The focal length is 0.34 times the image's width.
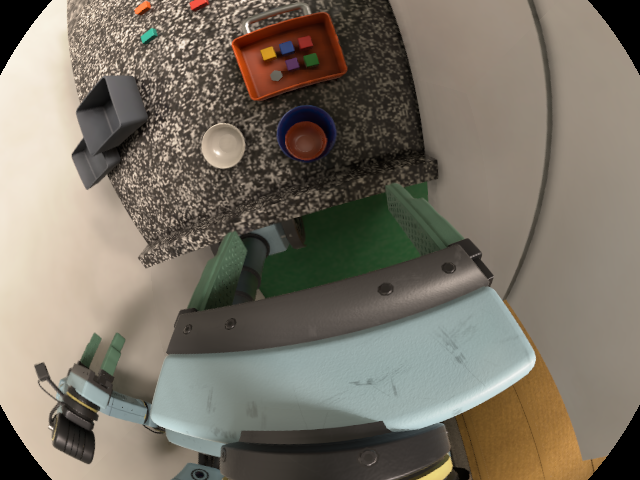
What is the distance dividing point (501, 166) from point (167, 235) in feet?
2.195

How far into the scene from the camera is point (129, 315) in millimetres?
567

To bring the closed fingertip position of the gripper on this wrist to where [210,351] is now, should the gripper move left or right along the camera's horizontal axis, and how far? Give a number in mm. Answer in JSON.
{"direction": "left", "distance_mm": 28}

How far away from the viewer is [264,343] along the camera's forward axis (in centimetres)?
5.5

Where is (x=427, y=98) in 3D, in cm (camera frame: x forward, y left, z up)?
(29.0, -18.8, 24.7)

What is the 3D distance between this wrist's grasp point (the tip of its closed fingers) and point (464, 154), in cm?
27.3

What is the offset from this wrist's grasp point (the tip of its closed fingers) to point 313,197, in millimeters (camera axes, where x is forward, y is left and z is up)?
(226, 5, 61)

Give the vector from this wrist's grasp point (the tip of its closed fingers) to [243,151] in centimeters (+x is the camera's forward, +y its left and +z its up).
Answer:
(18.8, 12.7, 13.9)

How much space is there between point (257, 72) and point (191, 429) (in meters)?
0.434

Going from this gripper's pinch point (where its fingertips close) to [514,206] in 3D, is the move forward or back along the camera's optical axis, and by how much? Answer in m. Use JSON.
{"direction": "forward", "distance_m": 0.033}

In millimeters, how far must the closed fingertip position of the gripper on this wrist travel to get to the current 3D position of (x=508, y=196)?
245

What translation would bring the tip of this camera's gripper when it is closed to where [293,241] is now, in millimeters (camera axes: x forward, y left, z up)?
(1024, 138, -23)

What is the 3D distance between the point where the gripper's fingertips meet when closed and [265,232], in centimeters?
99.7

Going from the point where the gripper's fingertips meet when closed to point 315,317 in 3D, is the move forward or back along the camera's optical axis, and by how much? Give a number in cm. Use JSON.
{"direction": "back", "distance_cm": 9.4}

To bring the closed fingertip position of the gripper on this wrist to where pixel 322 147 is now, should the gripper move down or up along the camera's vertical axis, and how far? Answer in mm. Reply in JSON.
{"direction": "up", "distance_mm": 144}

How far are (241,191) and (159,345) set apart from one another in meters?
0.785

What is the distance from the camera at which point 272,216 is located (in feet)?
1.290

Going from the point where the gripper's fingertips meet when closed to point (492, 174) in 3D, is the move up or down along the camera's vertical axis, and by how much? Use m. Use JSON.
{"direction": "up", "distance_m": 0.071}

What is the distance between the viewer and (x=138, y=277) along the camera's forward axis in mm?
671

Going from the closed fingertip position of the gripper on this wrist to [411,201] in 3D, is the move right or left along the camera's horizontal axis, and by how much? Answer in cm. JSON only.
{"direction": "right", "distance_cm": 5.8}
